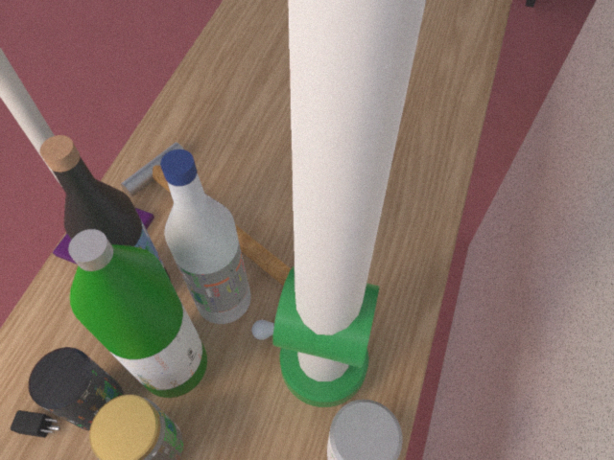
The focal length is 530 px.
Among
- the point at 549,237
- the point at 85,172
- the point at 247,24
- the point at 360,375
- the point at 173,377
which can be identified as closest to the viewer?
the point at 85,172

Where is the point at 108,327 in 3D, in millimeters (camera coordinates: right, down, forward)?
(-173, 85, 466)

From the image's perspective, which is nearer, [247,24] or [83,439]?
[83,439]

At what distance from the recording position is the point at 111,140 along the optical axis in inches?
83.78

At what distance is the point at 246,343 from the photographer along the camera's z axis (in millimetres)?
704

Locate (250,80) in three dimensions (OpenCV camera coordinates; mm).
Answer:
(-101, -269, 958)

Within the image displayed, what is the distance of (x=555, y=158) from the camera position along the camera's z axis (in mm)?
985

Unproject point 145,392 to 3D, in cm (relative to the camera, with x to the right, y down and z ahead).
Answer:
(-20.4, 20.5, 67.2)

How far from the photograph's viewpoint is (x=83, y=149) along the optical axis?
2106mm

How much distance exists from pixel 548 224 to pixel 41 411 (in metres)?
0.812

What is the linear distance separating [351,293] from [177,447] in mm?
311

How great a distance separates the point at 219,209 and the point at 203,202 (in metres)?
0.032

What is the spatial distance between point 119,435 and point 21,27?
2.546 meters

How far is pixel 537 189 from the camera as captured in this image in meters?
1.060

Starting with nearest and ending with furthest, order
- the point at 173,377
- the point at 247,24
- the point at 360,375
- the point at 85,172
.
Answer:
the point at 85,172
the point at 173,377
the point at 360,375
the point at 247,24

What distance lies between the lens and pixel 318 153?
30.4cm

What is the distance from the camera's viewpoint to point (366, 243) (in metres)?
0.391

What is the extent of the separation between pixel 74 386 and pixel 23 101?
0.980ft

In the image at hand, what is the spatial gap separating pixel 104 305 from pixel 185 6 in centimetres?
243.6

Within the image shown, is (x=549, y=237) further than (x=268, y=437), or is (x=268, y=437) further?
(x=549, y=237)

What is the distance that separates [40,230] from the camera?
1.910 meters

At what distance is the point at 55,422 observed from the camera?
0.638 metres

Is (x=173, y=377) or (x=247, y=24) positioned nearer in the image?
(x=173, y=377)
